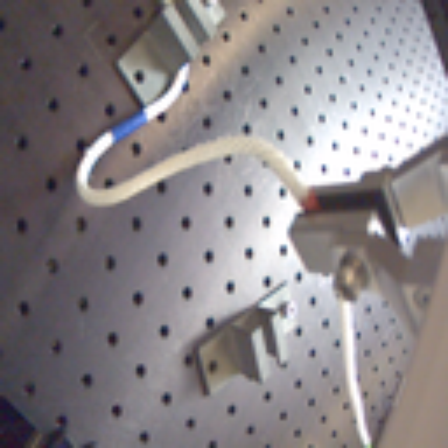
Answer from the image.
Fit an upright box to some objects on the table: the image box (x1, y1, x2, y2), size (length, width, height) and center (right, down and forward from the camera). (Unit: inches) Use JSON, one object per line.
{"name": "gray metal bracket", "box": [200, 284, 298, 396], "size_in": [3.5, 1.3, 1.1], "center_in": [1.0, 2.5, 10.2]}

